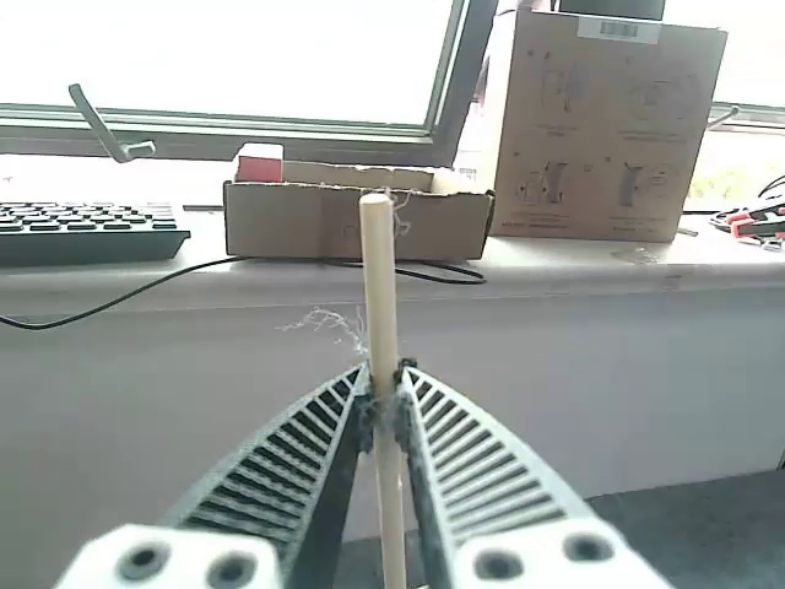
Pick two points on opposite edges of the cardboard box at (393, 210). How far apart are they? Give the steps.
True size ≈ 18.1 cm
Opposite edges: (224, 209), (490, 212)
Size in the image = √((490 - 224)² + (212 - 209)²) = 266 px
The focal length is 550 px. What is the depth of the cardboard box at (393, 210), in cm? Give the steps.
Depth = focal length · true size / size in the image = 550 · 18.1 / 266 = 37.4 cm
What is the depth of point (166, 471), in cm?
44.4
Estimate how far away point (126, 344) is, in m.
0.41
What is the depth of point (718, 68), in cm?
44.5
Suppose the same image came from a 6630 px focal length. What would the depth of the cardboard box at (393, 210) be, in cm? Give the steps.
Depth = focal length · true size / size in the image = 6630 · 18.1 / 266 = 451.1 cm
